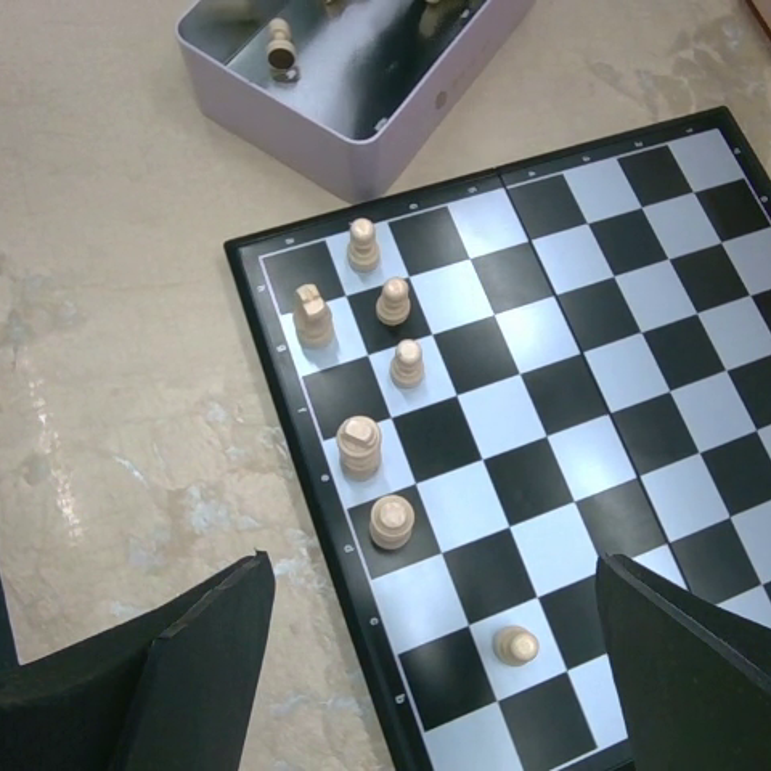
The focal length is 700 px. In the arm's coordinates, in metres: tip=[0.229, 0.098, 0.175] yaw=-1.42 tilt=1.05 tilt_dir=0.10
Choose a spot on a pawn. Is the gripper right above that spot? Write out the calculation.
Pawn: at (365, 252)
Going straight down, the gripper lands at: (400, 593)
Error right in the image ≈ -0.019 m
Error up in the image ≈ 0.153 m
Image right, in the arm's axes = (cos(yaw), sin(yaw)) = (cos(-1.42), sin(-1.42)) = (0.150, -0.989)
Image up, in the arm's axes = (-sin(yaw), cos(yaw)) = (0.989, 0.150)
Move = error right · image right + error up · image up = -0.019 · (0.150, -0.989) + 0.153 · (0.989, 0.150) = (0.148, 0.042) m
Target = tip + move = (0.229, 0.098) + (0.148, 0.042) = (0.377, 0.140) m
Length of the move = √(0.148² + 0.042²) = 0.154 m
Lined up (within 0.02 m)? 0.154 ≥ 0.02, so no
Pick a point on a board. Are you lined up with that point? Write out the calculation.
Board: at (648, 416)
Going straight down, the gripper lands at: (400, 593)
Error right in the image ≈ 0.114 m
Error up in the image ≈ 0.079 m
Image right, in the arm's axes = (cos(yaw), sin(yaw)) = (cos(-1.42), sin(-1.42)) = (0.150, -0.989)
Image up, in the arm's axes = (-sin(yaw), cos(yaw)) = (0.989, 0.150)
Move = error right · image right + error up · image up = 0.114 · (0.150, -0.989) + 0.079 · (0.989, 0.150) = (0.095, -0.101) m
Target = tip + move = (0.229, 0.098) + (0.095, -0.101) = (0.324, -0.003) m
Length of the move = √(0.095² + (-0.101)²) = 0.139 m
Lined up (within 0.02 m)? 0.139 ≥ 0.02, so no
